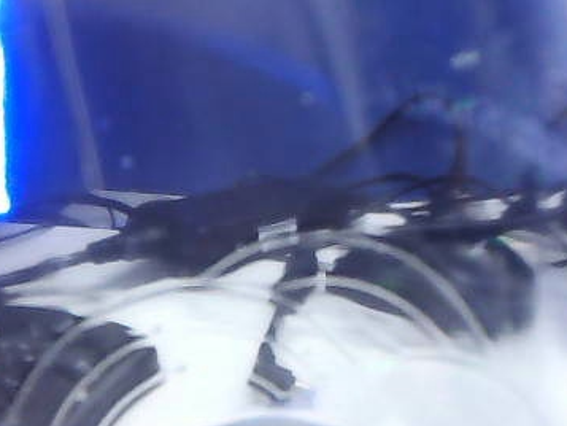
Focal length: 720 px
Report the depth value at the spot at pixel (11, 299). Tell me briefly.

Estimated at 13.6 inches.

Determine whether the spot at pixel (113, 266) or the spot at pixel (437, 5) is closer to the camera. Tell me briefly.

That would be the spot at pixel (113, 266).

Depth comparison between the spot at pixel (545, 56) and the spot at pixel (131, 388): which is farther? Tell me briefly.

That would be the spot at pixel (545, 56).

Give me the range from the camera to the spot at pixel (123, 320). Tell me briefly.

Somewhere near 14.7 inches.

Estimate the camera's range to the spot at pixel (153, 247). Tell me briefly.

The depth is 15.9 inches.

